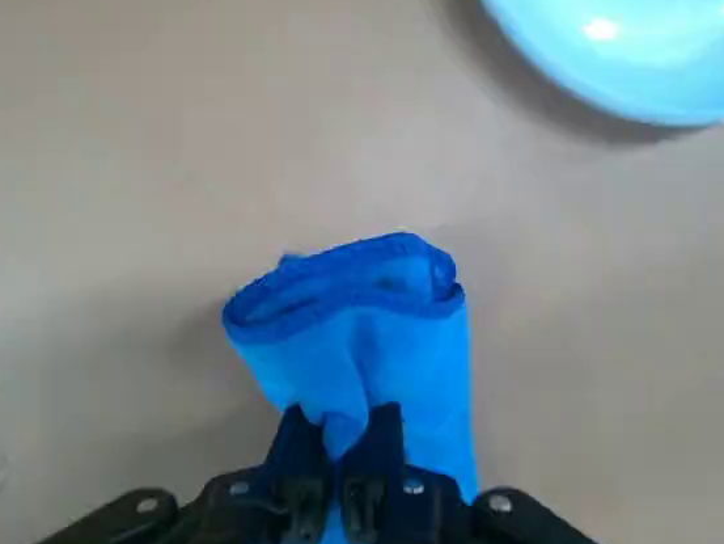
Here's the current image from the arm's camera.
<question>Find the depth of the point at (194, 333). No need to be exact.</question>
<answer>I'd estimate 21cm.</answer>
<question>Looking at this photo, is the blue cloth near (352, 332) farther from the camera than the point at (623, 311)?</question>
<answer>no</answer>
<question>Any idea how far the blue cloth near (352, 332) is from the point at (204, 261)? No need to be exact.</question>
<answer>My estimate is 10cm.</answer>
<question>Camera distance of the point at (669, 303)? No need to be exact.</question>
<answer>About 23cm.</answer>
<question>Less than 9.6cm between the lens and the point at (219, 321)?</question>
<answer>no</answer>
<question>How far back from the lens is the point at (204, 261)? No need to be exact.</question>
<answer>I'd say 21cm.</answer>
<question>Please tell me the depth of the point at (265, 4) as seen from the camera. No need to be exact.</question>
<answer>21cm.</answer>
